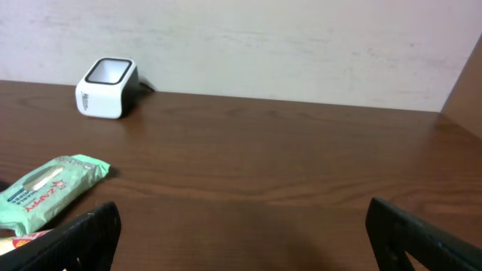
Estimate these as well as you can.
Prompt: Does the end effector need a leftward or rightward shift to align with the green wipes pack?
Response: left

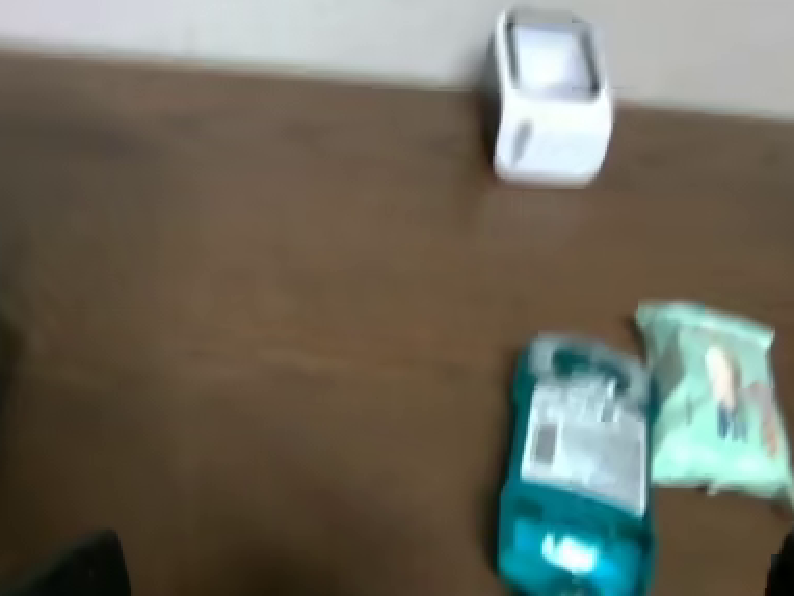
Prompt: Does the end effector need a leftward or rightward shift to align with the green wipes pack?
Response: right

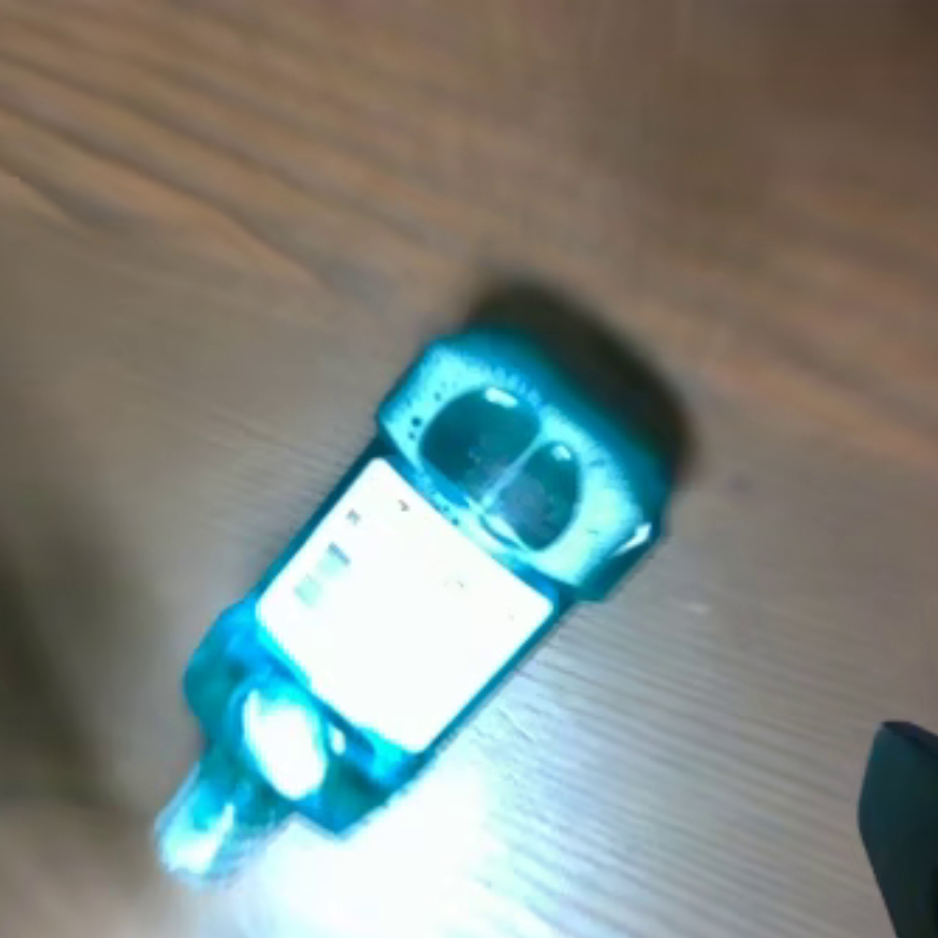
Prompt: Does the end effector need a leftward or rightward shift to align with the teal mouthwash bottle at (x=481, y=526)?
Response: right

